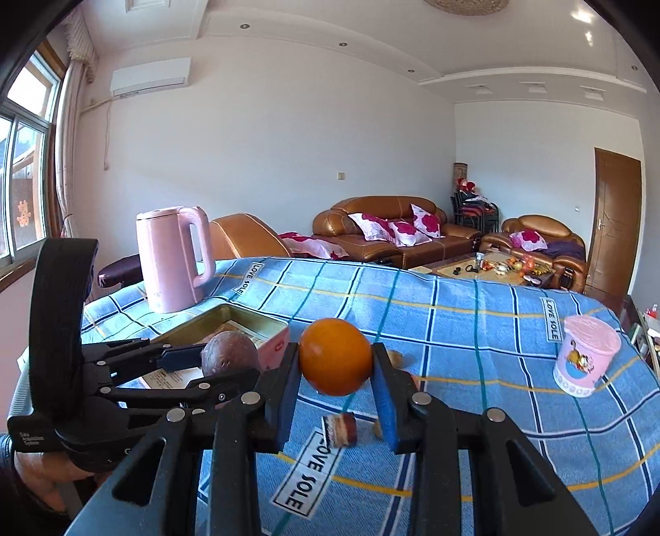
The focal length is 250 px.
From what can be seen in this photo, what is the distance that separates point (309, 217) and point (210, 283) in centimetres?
226.1

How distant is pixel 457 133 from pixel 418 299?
4722 millimetres

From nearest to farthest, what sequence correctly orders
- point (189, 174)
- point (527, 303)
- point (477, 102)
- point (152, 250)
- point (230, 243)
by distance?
1. point (527, 303)
2. point (152, 250)
3. point (230, 243)
4. point (189, 174)
5. point (477, 102)

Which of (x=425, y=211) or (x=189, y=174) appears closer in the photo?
(x=189, y=174)

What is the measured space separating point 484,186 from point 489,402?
4418mm

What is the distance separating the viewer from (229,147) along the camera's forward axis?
202.3cm

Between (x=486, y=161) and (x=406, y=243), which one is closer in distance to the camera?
(x=406, y=243)

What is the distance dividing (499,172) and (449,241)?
194.4 cm

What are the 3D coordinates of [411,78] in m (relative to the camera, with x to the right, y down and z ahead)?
(1.200, -3.157, 2.795)

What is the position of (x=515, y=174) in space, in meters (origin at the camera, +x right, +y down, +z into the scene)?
(2.902, -1.745, 2.984)

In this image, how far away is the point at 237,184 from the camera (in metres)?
2.185

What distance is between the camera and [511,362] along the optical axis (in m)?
0.290

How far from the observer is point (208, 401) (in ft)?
0.379

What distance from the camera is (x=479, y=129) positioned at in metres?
3.218

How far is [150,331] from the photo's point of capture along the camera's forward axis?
0.372 m

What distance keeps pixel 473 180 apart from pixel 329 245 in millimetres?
3476

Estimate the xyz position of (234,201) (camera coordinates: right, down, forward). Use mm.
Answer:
(-946, -800, 2219)

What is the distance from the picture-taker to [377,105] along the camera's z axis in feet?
8.892

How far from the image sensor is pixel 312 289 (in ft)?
1.630

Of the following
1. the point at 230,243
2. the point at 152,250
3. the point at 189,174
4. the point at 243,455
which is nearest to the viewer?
the point at 243,455

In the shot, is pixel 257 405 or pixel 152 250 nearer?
pixel 257 405

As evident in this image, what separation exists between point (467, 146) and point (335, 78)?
265.1 cm

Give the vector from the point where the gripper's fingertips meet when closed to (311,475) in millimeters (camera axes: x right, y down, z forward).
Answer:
(-20, 132, 47)

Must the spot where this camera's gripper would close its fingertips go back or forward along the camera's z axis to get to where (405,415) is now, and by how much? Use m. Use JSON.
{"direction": "back", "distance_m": 0.057}

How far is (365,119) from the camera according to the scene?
8.850 ft

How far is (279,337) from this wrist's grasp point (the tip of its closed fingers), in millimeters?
203

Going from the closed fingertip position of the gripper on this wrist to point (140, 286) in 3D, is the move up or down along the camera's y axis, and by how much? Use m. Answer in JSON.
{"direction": "up", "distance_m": 0.031}
